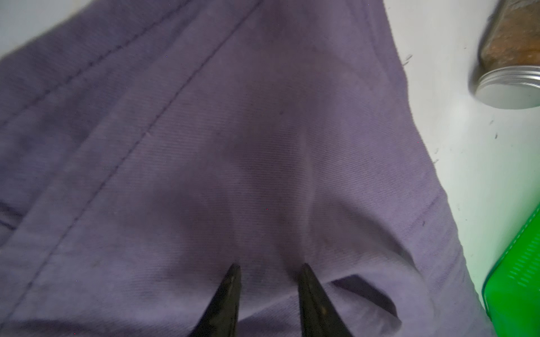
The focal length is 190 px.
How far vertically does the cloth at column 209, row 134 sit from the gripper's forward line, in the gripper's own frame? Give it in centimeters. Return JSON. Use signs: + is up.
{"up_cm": 5.8}
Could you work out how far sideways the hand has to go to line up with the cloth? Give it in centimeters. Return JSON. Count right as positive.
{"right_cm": -3.0}
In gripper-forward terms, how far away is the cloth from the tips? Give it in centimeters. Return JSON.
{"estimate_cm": 2.9}
